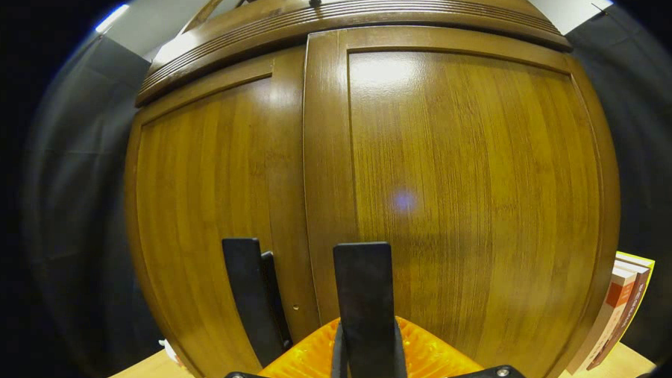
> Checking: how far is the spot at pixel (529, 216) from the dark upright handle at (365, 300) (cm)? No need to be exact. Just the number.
15
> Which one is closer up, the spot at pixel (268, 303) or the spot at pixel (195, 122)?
spot at pixel (268, 303)
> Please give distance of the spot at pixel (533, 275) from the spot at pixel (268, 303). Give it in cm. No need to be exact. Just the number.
22
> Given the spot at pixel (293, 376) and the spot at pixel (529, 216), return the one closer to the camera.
spot at pixel (293, 376)
